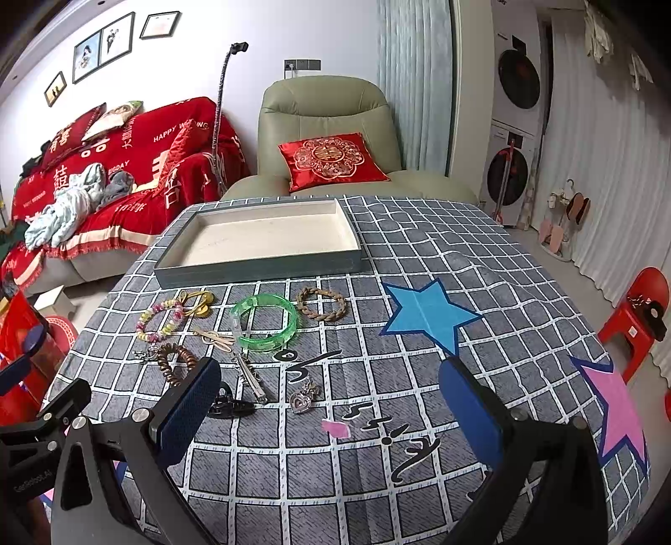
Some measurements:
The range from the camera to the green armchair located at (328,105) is 1148 mm.
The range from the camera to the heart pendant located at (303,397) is 204 mm.
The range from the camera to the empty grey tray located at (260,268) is 321 mm.
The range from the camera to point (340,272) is 342 mm.
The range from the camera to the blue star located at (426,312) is 285 mm.
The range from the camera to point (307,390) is 210 mm.
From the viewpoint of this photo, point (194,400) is 79 mm away.
